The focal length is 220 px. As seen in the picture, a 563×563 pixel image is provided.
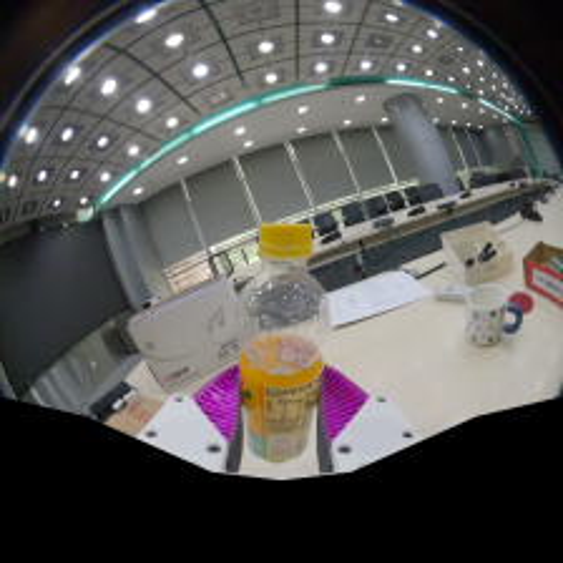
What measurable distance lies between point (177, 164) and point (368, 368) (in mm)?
4596

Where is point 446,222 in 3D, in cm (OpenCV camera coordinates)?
(167.1, -59.4, 170.2)

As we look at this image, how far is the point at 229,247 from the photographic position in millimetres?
4949

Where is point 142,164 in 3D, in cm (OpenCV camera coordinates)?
(-240.5, -199.8, 278.4)

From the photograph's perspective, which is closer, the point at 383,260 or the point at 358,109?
the point at 383,260

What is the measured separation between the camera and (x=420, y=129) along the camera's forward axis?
111.71 inches

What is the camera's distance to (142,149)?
7.660ft

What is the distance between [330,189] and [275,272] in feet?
18.60

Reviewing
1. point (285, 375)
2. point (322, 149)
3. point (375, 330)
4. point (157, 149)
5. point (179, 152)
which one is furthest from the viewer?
point (322, 149)

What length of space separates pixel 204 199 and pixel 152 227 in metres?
1.55

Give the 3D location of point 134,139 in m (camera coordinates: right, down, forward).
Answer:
(-1.979, -1.896, 1.927)

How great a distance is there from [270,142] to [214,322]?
5.12 metres

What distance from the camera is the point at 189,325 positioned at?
518mm

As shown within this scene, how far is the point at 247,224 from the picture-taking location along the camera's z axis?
505.9cm

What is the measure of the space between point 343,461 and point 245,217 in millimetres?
5275

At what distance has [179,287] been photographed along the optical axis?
5.14 m

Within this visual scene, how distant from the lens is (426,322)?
40.1 cm

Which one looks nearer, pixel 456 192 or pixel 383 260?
pixel 383 260

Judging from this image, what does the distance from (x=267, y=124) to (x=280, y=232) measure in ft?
14.56

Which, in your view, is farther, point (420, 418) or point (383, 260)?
point (383, 260)

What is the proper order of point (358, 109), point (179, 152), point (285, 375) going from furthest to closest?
point (358, 109) → point (179, 152) → point (285, 375)

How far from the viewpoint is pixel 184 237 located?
4.92 meters

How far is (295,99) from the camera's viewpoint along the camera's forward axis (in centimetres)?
263.7
